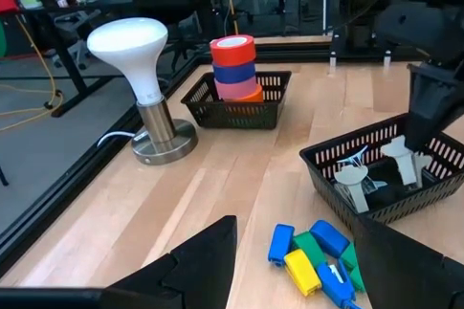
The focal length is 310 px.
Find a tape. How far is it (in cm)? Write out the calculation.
Position in the image: (232, 48)
Opposite edges: (211, 53), (254, 48)
Size in pixels = sqrt((254 - 211)^2 + (53 - 48)^2) = 43 px
True size ≈ 6.1 cm
Depth = focal length * true size / size in pixels = 310 * 6.1 / 43 = 44.0 cm
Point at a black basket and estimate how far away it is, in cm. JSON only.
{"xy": [217, 114], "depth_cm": 48.4}
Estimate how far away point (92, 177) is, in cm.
44.6
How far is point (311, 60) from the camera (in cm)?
68.7
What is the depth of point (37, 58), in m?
4.165
